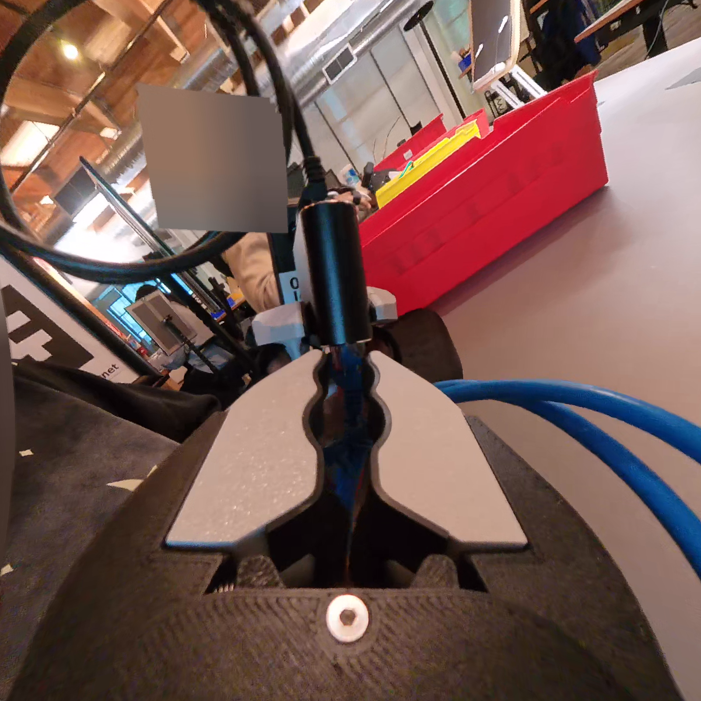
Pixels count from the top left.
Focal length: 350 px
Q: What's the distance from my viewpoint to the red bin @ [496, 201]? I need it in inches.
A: 14.8 inches.
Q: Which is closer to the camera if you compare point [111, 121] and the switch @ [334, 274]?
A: The switch @ [334, 274].
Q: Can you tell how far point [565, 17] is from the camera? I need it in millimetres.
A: 3371 millimetres.
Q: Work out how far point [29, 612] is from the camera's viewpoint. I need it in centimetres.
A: 17.1 centimetres.
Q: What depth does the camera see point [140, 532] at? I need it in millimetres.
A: 62 millimetres.
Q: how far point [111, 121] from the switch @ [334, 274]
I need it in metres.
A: 5.585 metres.
